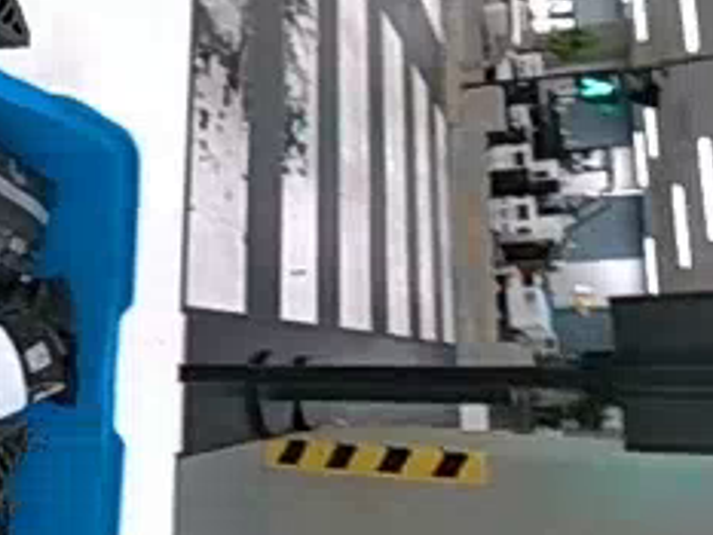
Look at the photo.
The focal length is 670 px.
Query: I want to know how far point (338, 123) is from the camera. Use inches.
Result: 141.8 in
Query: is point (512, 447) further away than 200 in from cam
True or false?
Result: False
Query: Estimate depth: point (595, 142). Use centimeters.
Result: 690.7 cm
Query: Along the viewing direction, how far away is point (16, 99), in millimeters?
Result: 346 mm
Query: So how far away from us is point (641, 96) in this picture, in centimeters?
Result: 671.9 cm
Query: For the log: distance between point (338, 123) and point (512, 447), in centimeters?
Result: 195.0 cm
